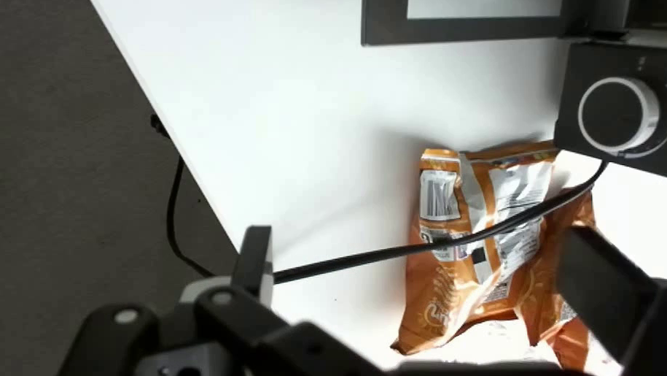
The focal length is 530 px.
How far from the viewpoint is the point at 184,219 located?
111.4 cm

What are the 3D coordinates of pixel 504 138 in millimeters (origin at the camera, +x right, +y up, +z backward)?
(119, 35, -378)

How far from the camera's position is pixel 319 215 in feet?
1.112

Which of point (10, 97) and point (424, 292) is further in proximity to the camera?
point (10, 97)

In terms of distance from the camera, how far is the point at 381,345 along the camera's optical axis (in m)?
0.398

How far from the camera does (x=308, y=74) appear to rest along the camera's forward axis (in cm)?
30.4

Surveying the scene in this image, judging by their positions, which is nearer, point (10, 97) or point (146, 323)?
point (146, 323)

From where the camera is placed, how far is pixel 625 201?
1.476 feet

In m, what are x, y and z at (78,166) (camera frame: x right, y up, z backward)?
(-0.484, 0.040, -0.999)

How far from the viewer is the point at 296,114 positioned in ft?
1.015

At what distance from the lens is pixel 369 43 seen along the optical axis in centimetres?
24.8

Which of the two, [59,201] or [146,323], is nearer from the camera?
[146,323]

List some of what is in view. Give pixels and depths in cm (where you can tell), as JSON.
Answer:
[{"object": "control knob", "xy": [612, 114], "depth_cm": 31.5}, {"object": "orange packet", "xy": [455, 285], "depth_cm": 33.2}, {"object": "microwave door", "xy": [467, 31], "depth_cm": 28.0}, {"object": "white table", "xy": [256, 61], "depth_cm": 29.0}, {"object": "black cable", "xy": [372, 256]}]

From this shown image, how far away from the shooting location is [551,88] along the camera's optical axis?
37.8 cm

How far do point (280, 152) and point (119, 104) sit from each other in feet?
2.566

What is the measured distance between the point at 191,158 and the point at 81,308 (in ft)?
3.173

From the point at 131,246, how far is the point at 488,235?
931mm

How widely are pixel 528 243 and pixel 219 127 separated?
9.01 inches
